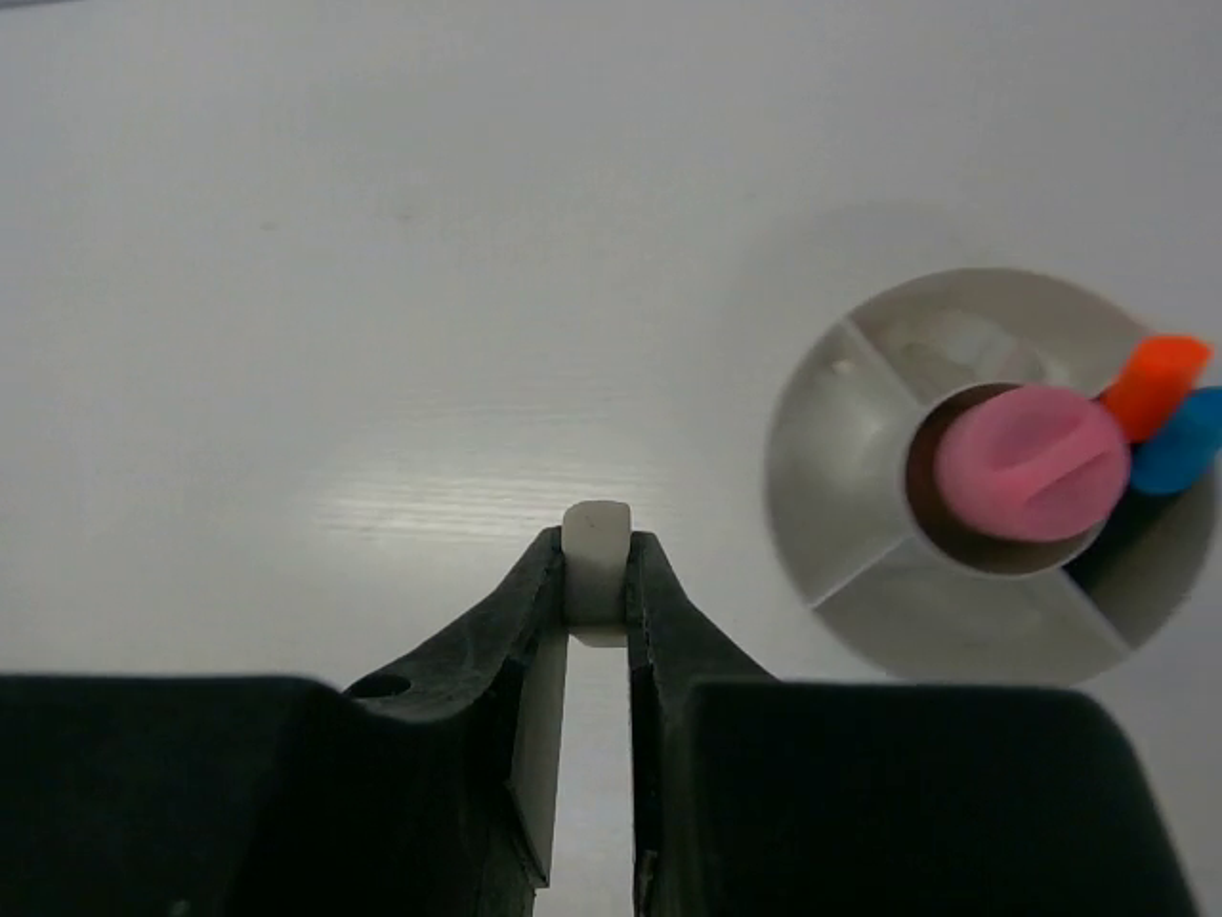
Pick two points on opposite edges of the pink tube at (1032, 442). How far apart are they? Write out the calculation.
True size ≈ 4.1 cm
Edge pixels: (1032, 386), (1032, 541)
Size in the image = 541 − 386 = 155 px
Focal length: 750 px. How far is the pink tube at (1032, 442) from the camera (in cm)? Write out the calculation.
Distance from the camera = focal length × true size / size in the image = 750 × 4.1 / 155 = 19.8 cm
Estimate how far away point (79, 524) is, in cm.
42.1
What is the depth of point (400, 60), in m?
0.401
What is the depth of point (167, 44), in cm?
42.7
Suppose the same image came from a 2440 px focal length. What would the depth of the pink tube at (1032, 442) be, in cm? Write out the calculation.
Distance from the camera = focal length × true size / size in the image = 2440 × 4.1 / 155 = 64.5 cm
